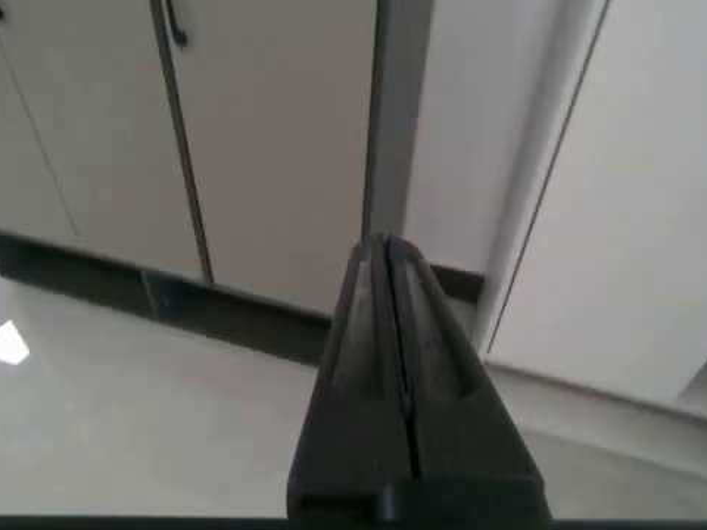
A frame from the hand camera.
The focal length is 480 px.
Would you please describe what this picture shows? A dark gripper points towards pale cabinet doors and white panels standing above a shiny, light-coloured floor.
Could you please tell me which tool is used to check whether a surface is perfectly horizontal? A spirit level.
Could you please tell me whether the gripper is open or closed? It looks closed.
Could you tell me how far apart the surface at (687,224) and the pale floor at pixel (97,427) really are? A rough figure will do. Close to 66cm.
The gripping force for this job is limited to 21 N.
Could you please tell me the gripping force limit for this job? The gripping force limit is 21 N.
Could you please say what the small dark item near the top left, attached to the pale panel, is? A dark door handle.
How much extra distance from the camera does the surface at (6,379) have compared with the surface at (304,59)? A rough figure will do. Roughly 25cm farther from the camera.
Estimate the distance between the camera and the pale floor at pixel (97,427). A rough figure will do. That's 59cm.
